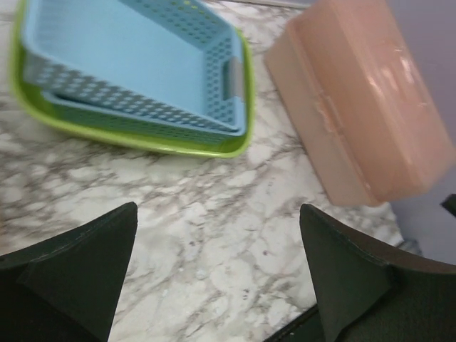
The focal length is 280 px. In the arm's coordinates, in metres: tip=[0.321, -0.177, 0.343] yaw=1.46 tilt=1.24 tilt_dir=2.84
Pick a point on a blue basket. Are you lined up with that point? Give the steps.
Blue basket: pixel (152, 60)
Where the gripper would land if it went straight down: (120, 246)
Error right in the image ≈ 0.007 m
Error up in the image ≈ 0.298 m
Image right, in the arm's axes = (cos(yaw), sin(yaw)) = (cos(1.46), sin(1.46)) = (0.111, 0.994)
Image up, in the arm's axes = (-sin(yaw), cos(yaw)) = (-0.994, 0.111)
Move = error right · image right + error up · image up = 0.007 · (0.111, 0.994) + 0.298 · (-0.994, 0.111) = (-0.295, 0.040) m
Target = tip + move = (0.321, -0.177) + (-0.295, 0.040) = (0.026, -0.137) m
Distance to move = √((-0.295)² + 0.040²) = 0.298 m
Lined up (within 0.02 m)? 0.298 ≥ 0.02, so no
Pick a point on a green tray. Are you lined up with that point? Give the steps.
Green tray: pixel (27, 94)
Where the gripper would land if it went straight down: (120, 246)
Error right in the image ≈ -0.142 m
Error up in the image ≈ 0.172 m
Image right, in the arm's axes = (cos(yaw), sin(yaw)) = (cos(1.46), sin(1.46)) = (0.111, 0.994)
Image up, in the arm's axes = (-sin(yaw), cos(yaw)) = (-0.994, 0.111)
Move = error right · image right + error up · image up = -0.142 · (0.111, 0.994) + 0.172 · (-0.994, 0.111) = (-0.187, -0.122) m
Target = tip + move = (0.321, -0.177) + (-0.187, -0.122) = (0.134, -0.299) m
Distance to move = √((-0.187)² + (-0.122)²) = 0.223 m
Lined up (within 0.02 m)? 0.223 ≥ 0.02, so no
